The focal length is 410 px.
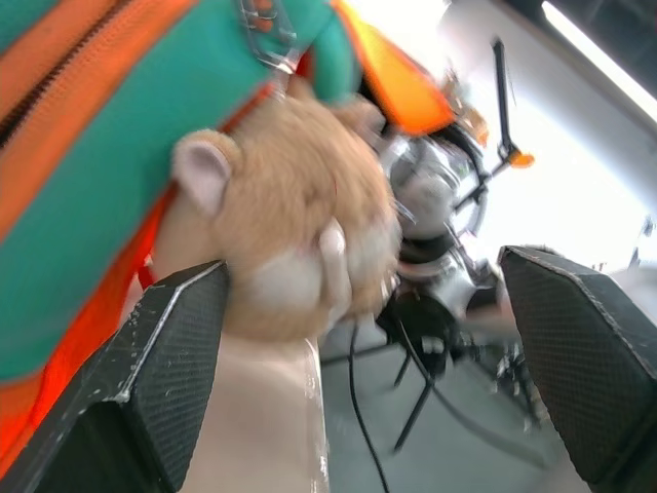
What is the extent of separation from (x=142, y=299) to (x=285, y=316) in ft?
0.146

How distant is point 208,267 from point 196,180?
0.074 feet

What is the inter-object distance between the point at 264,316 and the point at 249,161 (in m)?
0.041

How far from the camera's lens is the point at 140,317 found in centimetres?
6.9

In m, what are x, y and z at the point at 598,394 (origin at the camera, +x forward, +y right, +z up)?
(0.066, 0.045, -0.024)

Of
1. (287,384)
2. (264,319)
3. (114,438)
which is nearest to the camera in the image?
(114,438)

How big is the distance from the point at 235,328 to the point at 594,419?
3.26 inches

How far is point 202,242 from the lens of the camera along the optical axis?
104 mm

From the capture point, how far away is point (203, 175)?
0.322 ft

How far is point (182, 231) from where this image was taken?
106 millimetres

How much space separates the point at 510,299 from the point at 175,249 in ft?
0.289

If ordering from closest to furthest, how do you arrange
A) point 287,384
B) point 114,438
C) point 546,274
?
point 114,438, point 546,274, point 287,384

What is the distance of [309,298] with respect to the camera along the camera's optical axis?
4.49 inches

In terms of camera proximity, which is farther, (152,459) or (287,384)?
(287,384)

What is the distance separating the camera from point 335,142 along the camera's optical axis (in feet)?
0.378

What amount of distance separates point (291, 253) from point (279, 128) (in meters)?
0.035

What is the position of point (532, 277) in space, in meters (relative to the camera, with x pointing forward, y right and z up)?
(0.090, 0.045, -0.007)

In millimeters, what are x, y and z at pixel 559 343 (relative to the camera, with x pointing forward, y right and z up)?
(77, 45, -18)

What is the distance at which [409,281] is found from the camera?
371 millimetres

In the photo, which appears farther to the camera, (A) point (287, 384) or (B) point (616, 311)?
(A) point (287, 384)

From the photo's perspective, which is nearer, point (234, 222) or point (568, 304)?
point (568, 304)

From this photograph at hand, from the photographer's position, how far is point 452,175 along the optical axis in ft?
0.971

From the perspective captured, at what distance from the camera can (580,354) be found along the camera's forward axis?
71mm
